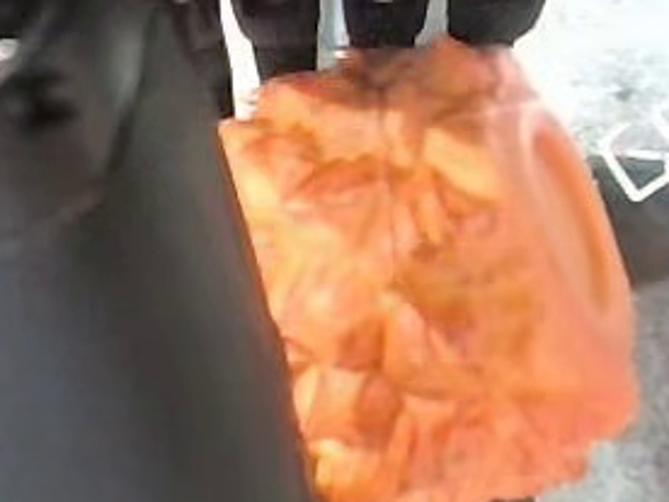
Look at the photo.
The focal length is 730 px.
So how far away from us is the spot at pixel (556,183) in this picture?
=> The depth is 5 inches.
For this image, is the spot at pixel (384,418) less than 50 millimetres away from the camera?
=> No
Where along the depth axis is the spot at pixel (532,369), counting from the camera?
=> It's roughly 5 inches from the lens.
